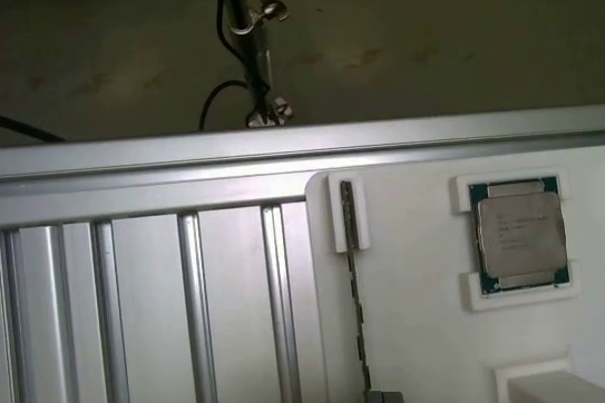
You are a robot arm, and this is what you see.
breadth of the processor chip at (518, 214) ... 42 mm
